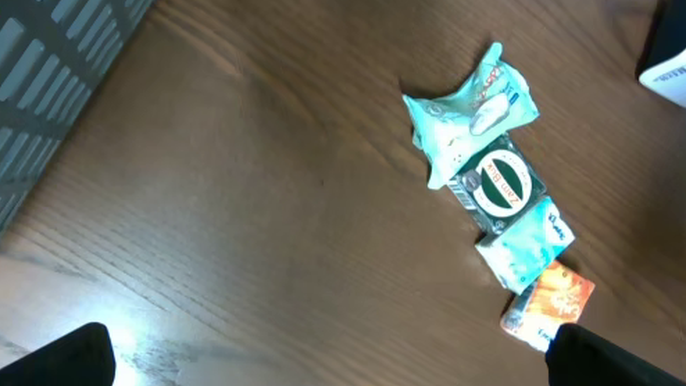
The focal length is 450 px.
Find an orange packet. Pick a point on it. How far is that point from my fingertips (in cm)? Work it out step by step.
Where the fingertips would meet: at (322, 351), depth ≈ 9.5 cm
Orange packet: at (550, 303), depth ≈ 38.2 cm
Ahead = object depth − fingertip depth = 38.2 − 9.5 = 28.7 cm
Right of the fingertips ≈ 19.1 cm
Down from the fingertips ≈ 6.2 cm
Straight-line distance = √(ahead² + right² + down²) = √(28.7² + 19.1² + 6.2²) = 35.0 cm
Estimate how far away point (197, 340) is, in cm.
34.1
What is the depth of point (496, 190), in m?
0.375
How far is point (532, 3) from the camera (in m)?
0.411
